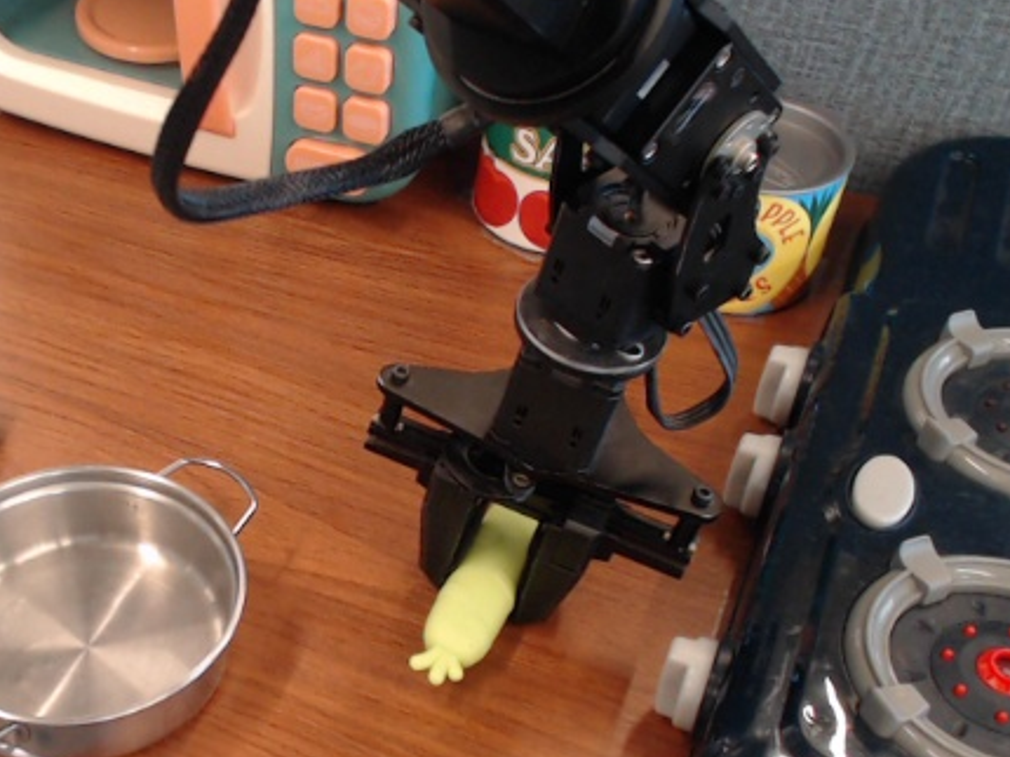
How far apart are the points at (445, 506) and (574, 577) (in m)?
0.043
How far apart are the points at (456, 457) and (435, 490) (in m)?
0.012
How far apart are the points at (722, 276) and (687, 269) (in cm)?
2.1
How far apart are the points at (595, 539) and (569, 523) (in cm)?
0.9
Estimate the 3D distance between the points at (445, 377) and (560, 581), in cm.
7.0
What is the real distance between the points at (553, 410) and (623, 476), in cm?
3.3
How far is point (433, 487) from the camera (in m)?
0.420
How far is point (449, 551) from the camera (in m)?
0.436
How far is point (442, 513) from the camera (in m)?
0.426
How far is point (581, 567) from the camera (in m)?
0.415
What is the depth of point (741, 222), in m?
0.337
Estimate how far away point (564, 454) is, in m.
0.394
